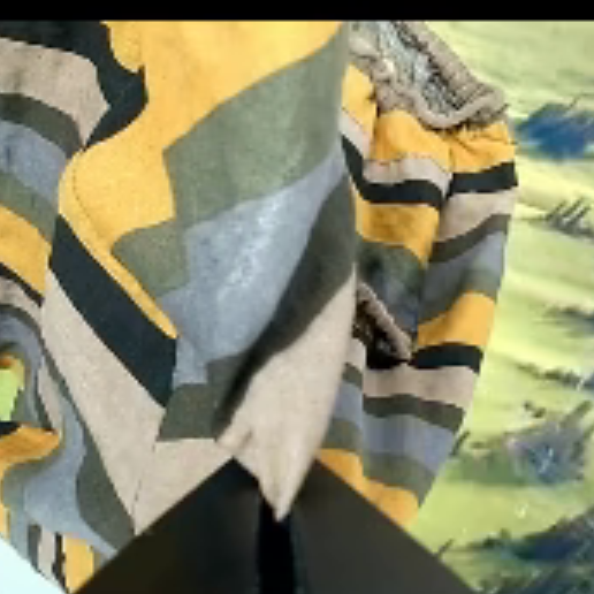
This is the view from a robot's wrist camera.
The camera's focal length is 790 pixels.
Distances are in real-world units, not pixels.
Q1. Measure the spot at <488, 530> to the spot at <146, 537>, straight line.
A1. About 39.6 cm

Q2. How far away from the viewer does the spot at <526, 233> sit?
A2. About 47.4 cm

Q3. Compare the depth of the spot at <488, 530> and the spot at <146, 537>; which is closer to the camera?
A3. The spot at <146, 537>

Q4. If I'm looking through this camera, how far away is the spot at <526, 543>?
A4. About 47.1 cm

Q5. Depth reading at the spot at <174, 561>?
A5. About 10.4 cm

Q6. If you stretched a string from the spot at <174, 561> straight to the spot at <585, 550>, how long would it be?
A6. About 43.3 cm

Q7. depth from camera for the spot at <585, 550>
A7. About 47.6 cm

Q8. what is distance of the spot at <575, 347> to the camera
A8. About 47.8 cm

